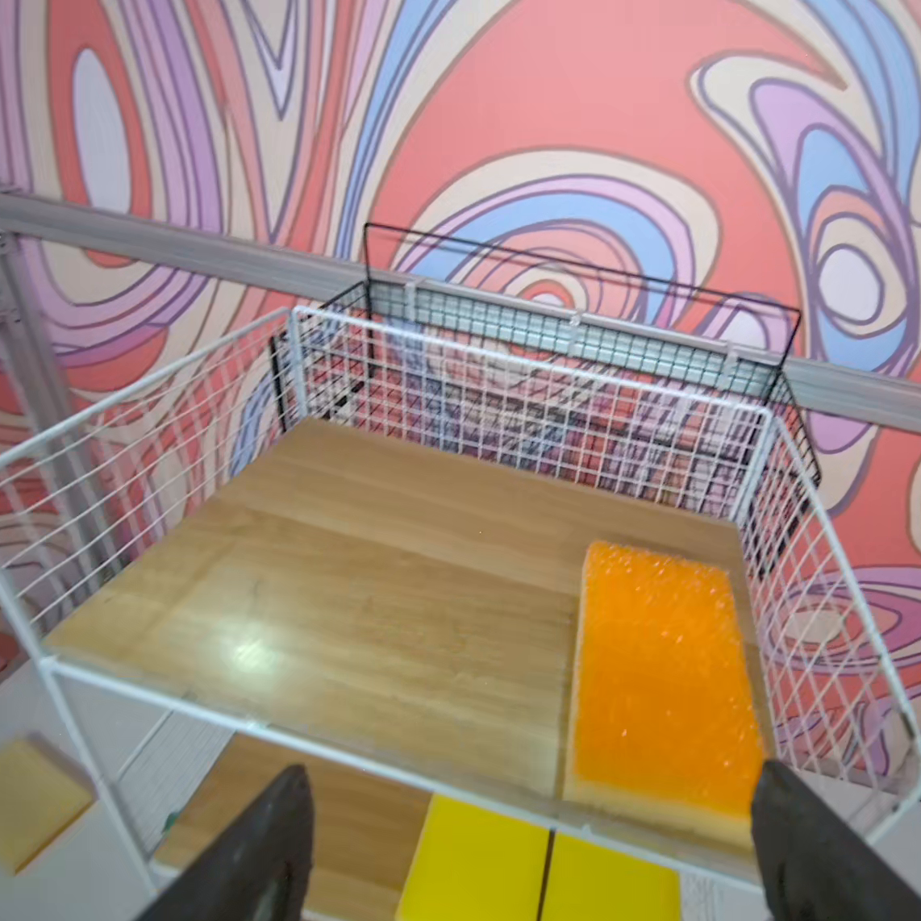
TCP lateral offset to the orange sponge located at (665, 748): right by 5 centimeters
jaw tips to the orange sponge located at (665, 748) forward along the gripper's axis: 7 centimeters
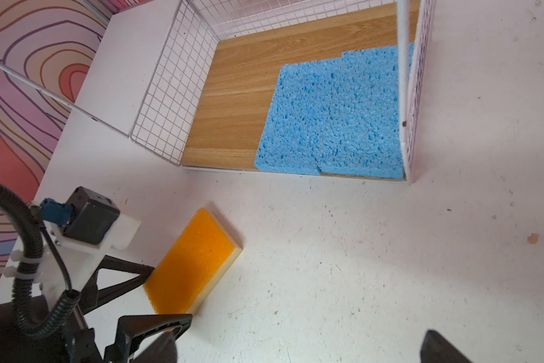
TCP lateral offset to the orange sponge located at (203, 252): left by 10 centimeters
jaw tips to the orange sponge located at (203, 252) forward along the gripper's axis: 18 centimeters
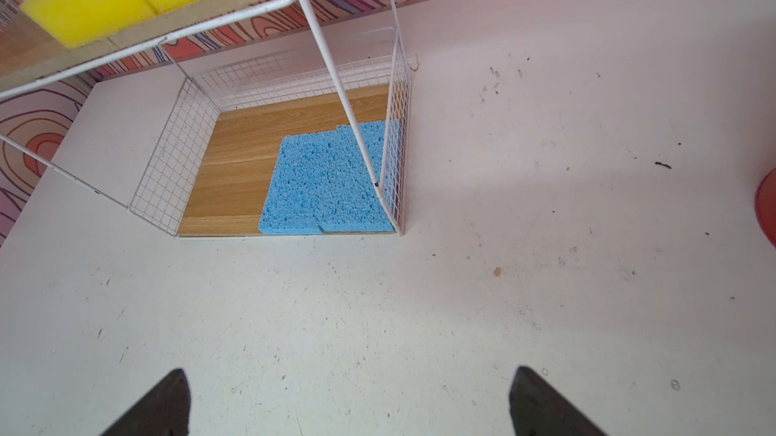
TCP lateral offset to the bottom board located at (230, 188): left by 14 centimeters
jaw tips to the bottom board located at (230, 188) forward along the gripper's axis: 34 centimeters
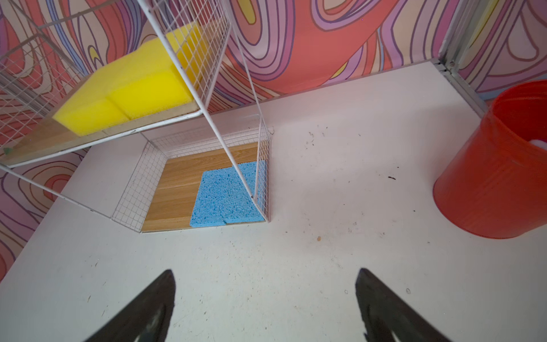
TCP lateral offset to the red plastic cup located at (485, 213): right by 27 centimeters
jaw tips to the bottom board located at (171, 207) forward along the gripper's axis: 29 centimeters
